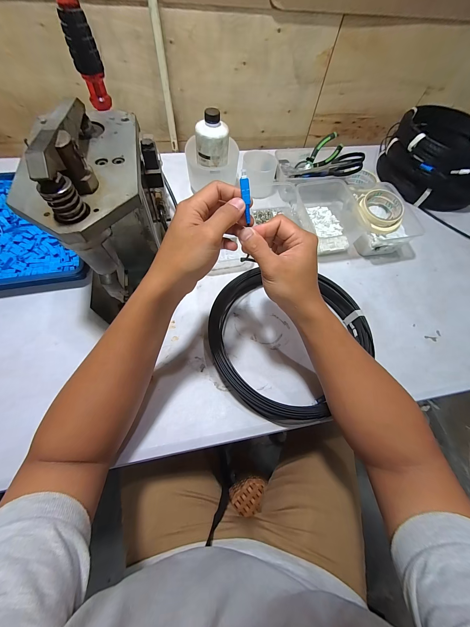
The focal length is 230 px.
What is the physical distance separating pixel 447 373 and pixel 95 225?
0.588 meters

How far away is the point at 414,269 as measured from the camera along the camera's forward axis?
0.529 meters

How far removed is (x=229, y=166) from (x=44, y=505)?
625mm

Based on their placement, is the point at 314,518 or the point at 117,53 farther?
the point at 117,53

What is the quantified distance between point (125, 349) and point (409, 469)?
336 millimetres

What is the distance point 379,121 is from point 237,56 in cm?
53.7

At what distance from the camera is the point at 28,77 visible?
57.2 centimetres

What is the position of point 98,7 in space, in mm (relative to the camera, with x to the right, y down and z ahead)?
(-291, -652, 497)

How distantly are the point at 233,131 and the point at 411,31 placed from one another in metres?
0.525

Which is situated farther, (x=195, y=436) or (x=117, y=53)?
(x=117, y=53)

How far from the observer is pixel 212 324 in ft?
1.291

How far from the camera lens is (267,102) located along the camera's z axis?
71.2 centimetres

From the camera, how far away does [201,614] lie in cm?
20.5

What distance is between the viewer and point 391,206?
53.0cm

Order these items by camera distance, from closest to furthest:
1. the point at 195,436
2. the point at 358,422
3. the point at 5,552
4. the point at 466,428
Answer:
the point at 5,552, the point at 358,422, the point at 195,436, the point at 466,428

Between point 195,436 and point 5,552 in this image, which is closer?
point 5,552

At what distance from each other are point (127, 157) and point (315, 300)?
29.5 cm

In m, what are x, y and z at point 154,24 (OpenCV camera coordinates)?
(-0.167, -0.599, 0.483)

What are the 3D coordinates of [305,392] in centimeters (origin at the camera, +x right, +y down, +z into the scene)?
(11.7, 13.0, 38.4)

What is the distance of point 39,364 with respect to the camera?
38.0 cm

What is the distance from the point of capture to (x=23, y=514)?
0.191 metres

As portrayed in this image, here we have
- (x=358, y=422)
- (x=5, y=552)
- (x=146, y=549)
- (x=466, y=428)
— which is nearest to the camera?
(x=5, y=552)

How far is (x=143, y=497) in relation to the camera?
41.4cm
